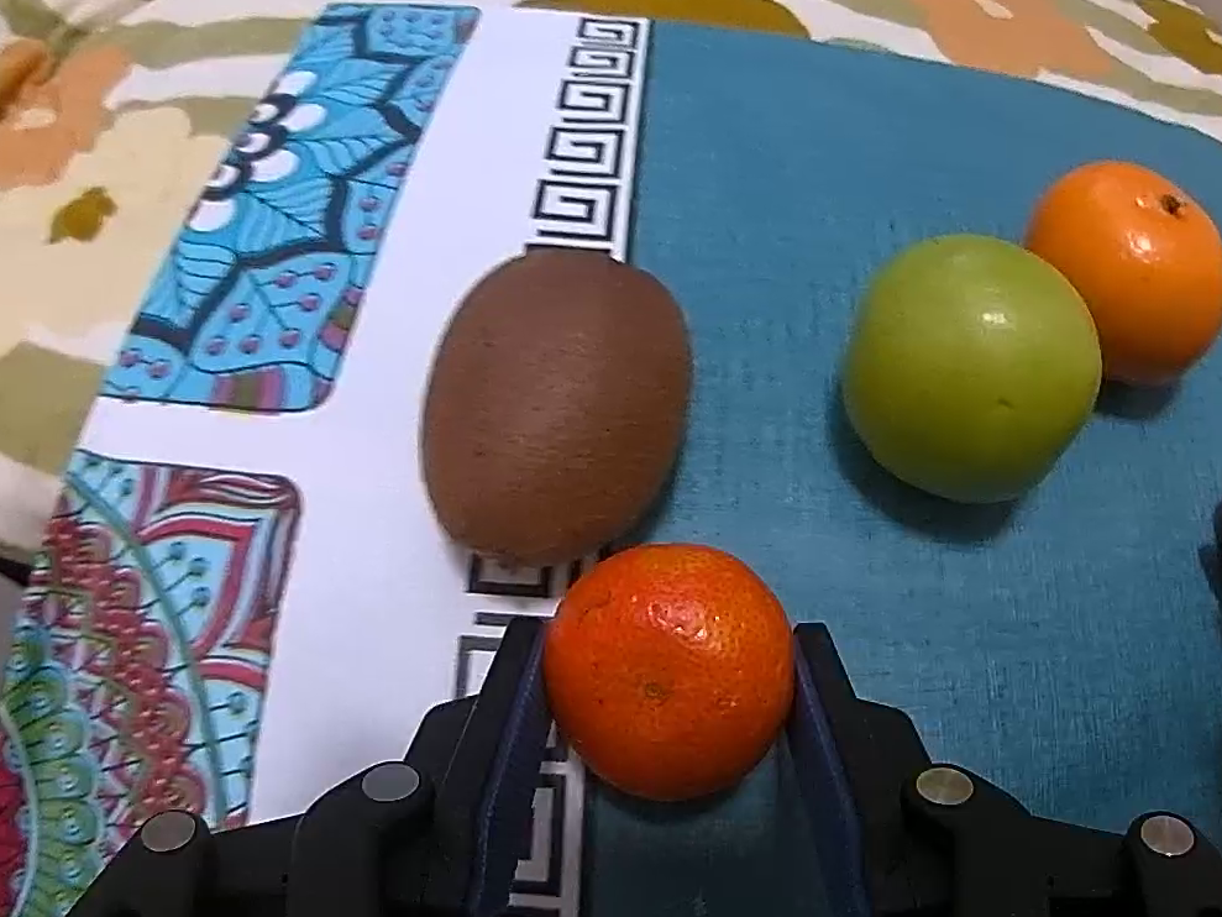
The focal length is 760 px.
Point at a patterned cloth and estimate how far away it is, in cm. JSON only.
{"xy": [80, 118], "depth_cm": 49.2}
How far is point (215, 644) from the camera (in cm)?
12.7
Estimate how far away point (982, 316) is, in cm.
12.6
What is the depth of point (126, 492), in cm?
13.9
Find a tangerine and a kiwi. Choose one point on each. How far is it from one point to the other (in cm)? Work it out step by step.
Tangerine: pixel (671, 642), depth ≈ 9.8 cm
Kiwi: pixel (554, 413), depth ≈ 12.3 cm
Gap in the image plane ≈ 3.7 cm
Depth gap = 12.3 - 9.8 = 2.5 cm
Distance = √(gap in the image plane² + depth gap²) = √(3.7² + 2.5²) = 4.5 cm
